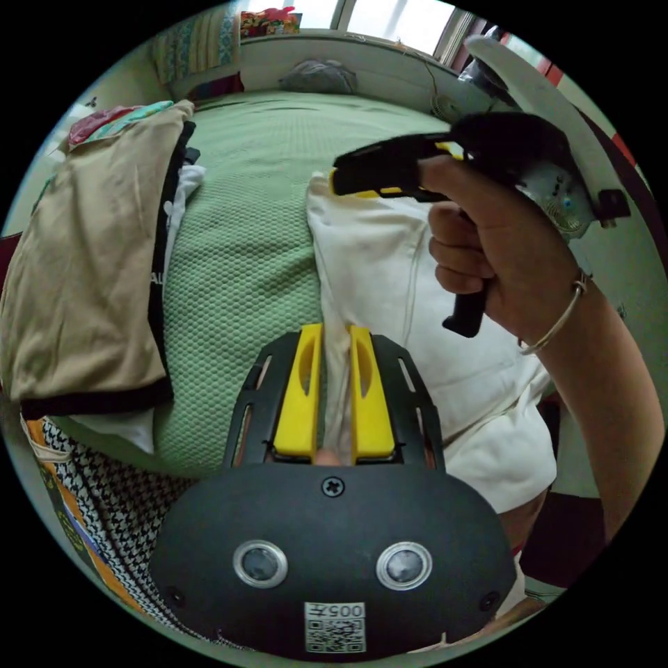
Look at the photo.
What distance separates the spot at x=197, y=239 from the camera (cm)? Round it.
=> Approximately 20 cm.
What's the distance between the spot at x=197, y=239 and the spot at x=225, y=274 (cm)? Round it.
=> Somewhere around 8 cm.
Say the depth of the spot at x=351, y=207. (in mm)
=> Approximately 249 mm.
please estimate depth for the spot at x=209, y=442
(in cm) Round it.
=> About 18 cm from the camera.
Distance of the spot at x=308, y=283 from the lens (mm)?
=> The depth is 229 mm.
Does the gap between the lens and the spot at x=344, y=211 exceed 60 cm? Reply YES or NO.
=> NO
